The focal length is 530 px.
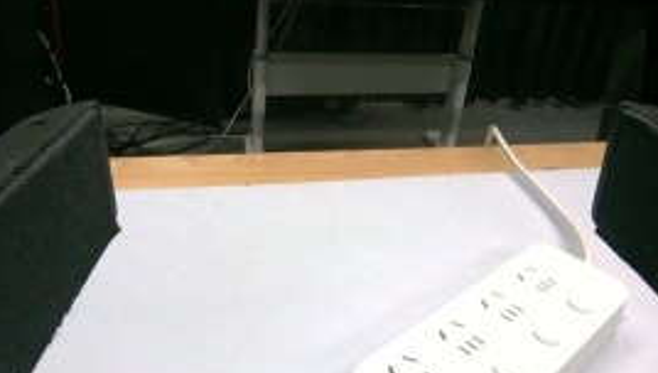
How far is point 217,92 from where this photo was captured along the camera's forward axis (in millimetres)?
2074

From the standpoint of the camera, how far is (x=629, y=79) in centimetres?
152.1

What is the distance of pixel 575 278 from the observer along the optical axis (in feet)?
1.192

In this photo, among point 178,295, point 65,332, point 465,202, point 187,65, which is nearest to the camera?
point 65,332

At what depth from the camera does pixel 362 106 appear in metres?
2.665

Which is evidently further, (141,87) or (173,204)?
(141,87)

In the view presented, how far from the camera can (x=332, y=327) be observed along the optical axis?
346 mm

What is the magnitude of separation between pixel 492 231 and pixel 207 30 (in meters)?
1.741

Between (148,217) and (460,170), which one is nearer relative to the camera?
(148,217)

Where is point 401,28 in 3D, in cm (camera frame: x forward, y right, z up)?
(243.0, 33.3, 73.4)

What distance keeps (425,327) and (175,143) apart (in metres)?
1.965

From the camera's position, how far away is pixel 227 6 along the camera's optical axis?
212.3 centimetres

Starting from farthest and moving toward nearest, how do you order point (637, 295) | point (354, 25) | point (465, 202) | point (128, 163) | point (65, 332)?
1. point (354, 25)
2. point (128, 163)
3. point (465, 202)
4. point (637, 295)
5. point (65, 332)

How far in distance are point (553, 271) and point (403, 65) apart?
176.4cm

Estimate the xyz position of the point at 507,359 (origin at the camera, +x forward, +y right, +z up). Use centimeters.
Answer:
(29.5, 9.5, -9.2)

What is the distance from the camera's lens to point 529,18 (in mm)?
2605

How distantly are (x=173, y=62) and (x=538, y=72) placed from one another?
72.90 inches

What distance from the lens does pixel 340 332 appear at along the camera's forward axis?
0.343 m

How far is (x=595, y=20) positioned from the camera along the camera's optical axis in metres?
2.687

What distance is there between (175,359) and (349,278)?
0.135 m

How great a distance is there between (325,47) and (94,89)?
101.2 centimetres

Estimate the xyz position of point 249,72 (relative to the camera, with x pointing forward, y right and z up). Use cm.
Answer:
(227.4, -34.7, 49.5)

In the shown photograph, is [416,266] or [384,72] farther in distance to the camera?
[384,72]
